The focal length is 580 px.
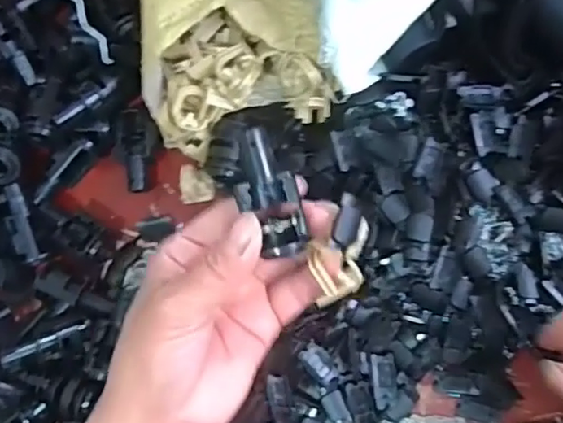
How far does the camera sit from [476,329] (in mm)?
324

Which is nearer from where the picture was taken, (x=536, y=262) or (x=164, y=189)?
(x=536, y=262)

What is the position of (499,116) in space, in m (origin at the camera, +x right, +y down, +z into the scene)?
(0.124, -0.054, 0.331)

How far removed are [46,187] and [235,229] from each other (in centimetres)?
20.1

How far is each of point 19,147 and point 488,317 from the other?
300mm

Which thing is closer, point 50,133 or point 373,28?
point 373,28

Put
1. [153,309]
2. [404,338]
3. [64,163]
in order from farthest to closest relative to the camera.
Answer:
1. [64,163]
2. [404,338]
3. [153,309]

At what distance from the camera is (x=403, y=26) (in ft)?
0.990

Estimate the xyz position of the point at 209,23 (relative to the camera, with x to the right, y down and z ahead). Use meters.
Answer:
(-0.043, -0.113, 0.348)

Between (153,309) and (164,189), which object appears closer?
(153,309)

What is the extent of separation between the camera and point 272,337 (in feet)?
0.897

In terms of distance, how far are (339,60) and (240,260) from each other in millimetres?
139

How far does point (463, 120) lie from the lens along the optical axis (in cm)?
32.5

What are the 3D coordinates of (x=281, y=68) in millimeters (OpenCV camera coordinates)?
(0, -83, 336)

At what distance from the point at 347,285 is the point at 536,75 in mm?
163

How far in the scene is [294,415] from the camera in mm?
333

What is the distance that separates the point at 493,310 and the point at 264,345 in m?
0.133

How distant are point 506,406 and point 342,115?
18.9cm

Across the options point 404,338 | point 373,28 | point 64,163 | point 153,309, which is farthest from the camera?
point 64,163

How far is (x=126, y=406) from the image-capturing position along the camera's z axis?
24.1 centimetres

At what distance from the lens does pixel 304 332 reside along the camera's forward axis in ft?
1.088

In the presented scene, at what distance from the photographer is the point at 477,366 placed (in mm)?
325

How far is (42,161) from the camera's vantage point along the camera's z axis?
1.248 feet
